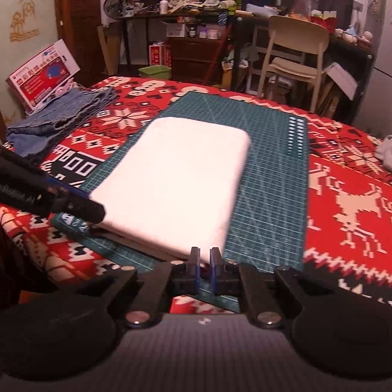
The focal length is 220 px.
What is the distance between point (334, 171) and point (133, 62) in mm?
2601

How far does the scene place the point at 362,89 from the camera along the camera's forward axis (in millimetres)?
1082

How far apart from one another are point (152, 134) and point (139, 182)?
0.298ft

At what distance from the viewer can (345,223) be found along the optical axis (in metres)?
0.254

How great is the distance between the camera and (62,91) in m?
1.295

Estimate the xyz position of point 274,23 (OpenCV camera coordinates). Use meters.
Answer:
(0.413, -0.929, 0.882)

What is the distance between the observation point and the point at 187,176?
24.7 centimetres

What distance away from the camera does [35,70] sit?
3.501 feet

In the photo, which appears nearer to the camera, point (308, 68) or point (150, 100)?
point (150, 100)

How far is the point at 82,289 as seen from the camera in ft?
0.221

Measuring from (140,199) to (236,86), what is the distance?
66.04 inches

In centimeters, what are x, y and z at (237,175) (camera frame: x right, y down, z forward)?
(4.7, -2.4, 25.6)

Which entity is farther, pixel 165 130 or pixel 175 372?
pixel 165 130

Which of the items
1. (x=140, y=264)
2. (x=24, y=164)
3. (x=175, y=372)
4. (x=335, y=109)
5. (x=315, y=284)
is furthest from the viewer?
(x=335, y=109)

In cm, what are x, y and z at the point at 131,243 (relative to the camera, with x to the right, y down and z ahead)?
(-6.6, 4.8, 21.9)

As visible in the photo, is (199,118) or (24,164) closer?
(24,164)

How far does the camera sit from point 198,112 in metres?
0.446

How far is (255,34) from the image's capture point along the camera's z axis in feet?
4.820

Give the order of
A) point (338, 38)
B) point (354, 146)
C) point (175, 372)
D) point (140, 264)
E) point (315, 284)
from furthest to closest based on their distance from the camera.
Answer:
point (338, 38)
point (354, 146)
point (140, 264)
point (315, 284)
point (175, 372)

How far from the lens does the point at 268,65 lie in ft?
3.619

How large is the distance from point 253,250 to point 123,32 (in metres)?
2.550

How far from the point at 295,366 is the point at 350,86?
1.744m

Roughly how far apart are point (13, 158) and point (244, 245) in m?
0.246
